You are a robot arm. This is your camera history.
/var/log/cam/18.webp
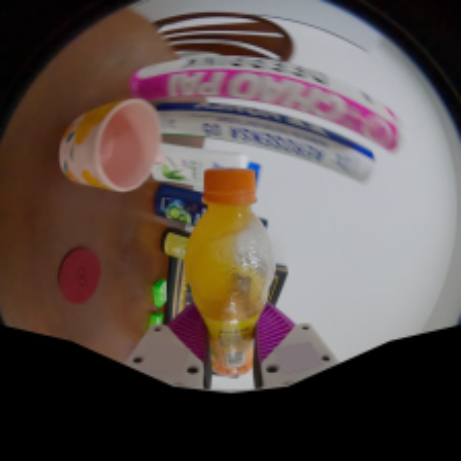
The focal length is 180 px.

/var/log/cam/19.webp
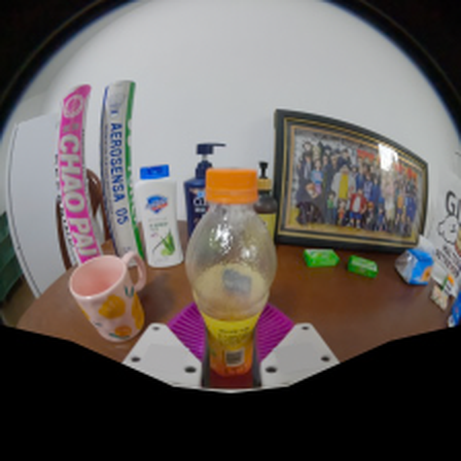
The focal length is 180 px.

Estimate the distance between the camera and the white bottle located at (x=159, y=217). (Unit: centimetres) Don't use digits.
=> Thirty-two centimetres.
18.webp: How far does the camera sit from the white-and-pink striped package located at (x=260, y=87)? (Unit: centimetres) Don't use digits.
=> Fifteen centimetres.
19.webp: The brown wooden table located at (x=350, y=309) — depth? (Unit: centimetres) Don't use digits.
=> Twenty-four centimetres.
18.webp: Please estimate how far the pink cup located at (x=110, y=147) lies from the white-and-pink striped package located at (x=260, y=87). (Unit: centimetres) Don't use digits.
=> Twenty centimetres.
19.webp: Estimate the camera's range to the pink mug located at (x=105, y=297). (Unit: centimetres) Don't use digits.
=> Fifteen centimetres.
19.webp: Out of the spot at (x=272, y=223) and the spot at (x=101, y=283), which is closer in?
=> The spot at (x=101, y=283).
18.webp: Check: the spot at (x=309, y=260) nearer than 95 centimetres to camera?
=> Yes.
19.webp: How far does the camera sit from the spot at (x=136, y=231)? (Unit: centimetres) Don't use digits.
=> Thirty-five centimetres.
